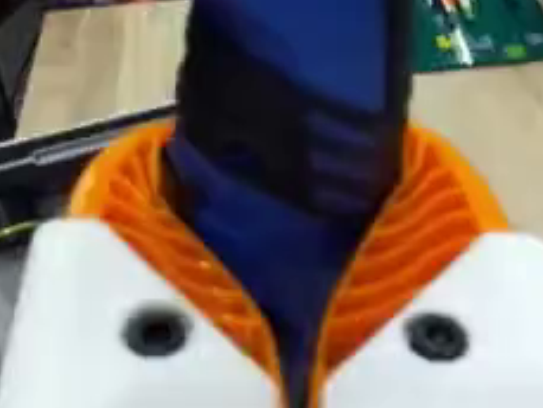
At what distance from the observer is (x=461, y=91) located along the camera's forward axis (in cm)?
75.8

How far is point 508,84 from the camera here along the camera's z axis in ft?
2.502

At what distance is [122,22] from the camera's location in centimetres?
87.1

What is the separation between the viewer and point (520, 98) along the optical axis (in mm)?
746

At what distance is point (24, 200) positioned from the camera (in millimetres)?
295

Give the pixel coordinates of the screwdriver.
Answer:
(285, 74)

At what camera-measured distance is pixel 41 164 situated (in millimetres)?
291

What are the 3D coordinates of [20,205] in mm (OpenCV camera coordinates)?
(-85, 0, 294)

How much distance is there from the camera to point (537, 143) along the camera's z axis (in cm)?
70.7

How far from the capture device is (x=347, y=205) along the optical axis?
0.168 m
